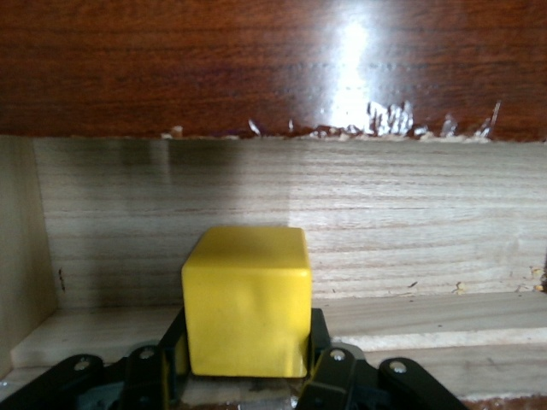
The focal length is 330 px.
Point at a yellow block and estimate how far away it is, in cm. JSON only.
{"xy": [245, 273], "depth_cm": 12.7}
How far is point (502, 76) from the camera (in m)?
0.093
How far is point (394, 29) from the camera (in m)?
0.088
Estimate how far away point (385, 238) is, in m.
0.198
